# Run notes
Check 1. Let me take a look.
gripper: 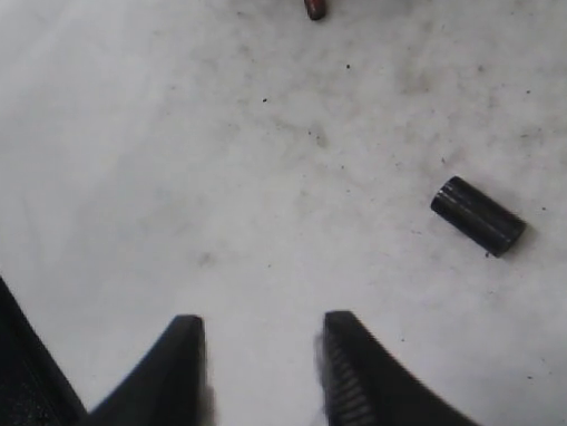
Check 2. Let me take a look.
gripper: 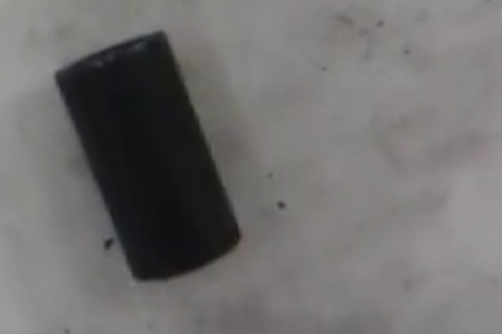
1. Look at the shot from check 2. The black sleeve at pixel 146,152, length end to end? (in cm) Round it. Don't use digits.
three centimetres
